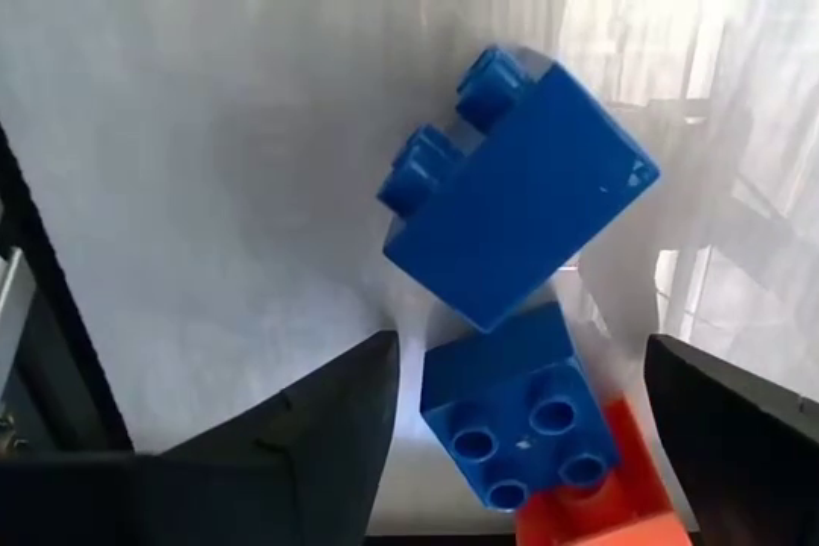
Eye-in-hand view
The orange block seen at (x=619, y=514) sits 4 cm from the gripper's fingertips.
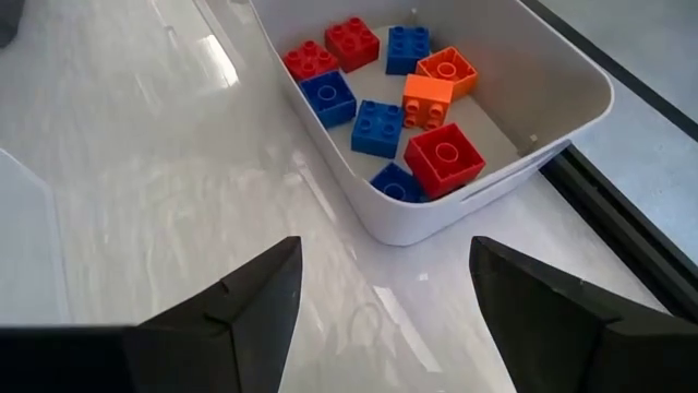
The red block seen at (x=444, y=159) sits 10 cm from the gripper's fingertips.
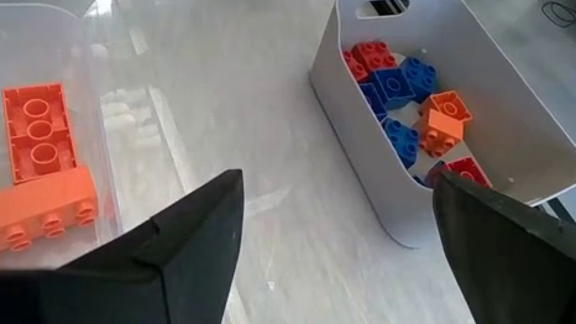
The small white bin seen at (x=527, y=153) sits 28 cm from the gripper's fingertips.
